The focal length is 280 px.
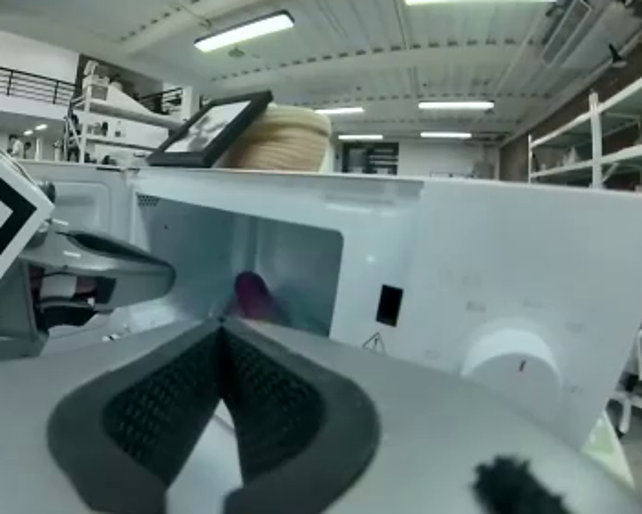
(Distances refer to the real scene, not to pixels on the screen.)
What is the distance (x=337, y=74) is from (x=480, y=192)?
4147 millimetres

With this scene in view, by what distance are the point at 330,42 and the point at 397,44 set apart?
0.83 metres

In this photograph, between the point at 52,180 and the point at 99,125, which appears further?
the point at 99,125

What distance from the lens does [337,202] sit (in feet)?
0.56

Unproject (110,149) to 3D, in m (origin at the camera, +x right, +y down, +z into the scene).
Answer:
(-2.432, -1.181, 2.477)

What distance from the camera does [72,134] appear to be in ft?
7.12

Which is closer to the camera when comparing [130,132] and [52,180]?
[52,180]

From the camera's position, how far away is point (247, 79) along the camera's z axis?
348.0cm

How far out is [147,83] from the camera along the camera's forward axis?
3188 mm

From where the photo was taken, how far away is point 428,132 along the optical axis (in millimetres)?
4346

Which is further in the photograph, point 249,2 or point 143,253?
point 249,2

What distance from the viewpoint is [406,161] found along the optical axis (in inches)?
185.43

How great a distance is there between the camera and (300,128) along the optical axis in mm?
334

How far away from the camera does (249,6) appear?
76.13 inches

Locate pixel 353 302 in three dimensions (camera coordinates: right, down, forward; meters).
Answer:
(0.020, 0.027, 0.179)

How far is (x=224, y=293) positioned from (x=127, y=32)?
3600 millimetres

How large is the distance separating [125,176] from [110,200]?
0.04 metres

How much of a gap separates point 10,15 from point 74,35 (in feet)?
2.60

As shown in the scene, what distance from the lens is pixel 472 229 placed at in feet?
0.39

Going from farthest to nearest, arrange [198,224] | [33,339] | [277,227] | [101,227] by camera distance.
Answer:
[277,227] > [198,224] > [101,227] > [33,339]

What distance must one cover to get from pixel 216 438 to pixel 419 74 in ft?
14.22

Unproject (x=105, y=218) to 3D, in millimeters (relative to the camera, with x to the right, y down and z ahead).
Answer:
(-257, -34, 272)

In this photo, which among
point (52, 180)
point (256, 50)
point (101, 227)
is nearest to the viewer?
point (52, 180)
